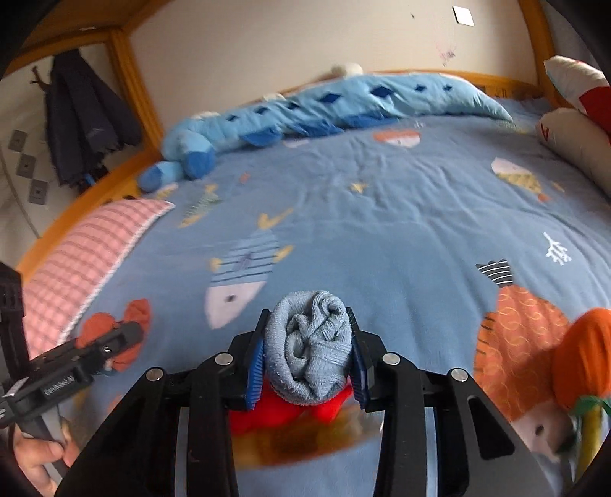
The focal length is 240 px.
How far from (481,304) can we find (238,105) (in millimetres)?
1064

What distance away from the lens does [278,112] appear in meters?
0.71

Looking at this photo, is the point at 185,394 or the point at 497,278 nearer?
the point at 185,394

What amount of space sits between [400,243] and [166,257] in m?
0.41

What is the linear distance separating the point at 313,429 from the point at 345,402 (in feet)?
0.09

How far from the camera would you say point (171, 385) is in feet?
0.21

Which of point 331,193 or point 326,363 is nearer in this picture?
point 326,363

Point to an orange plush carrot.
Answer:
(581,363)

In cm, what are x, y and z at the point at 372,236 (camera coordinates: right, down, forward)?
(8.5, -2.6, 28.4)

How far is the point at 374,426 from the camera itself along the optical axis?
4.82 inches

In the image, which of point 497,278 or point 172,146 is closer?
point 497,278

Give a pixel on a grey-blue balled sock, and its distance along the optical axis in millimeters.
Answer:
[311,344], 96 millimeters

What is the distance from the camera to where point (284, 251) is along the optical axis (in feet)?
1.01

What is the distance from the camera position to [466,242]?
22.4 centimetres

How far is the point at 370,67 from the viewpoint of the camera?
67.2 cm

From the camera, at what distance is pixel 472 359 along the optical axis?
0.447 feet

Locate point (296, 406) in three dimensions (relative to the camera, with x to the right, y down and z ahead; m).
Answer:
(-0.005, 0.098, 0.130)

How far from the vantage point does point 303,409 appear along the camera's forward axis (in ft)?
0.43
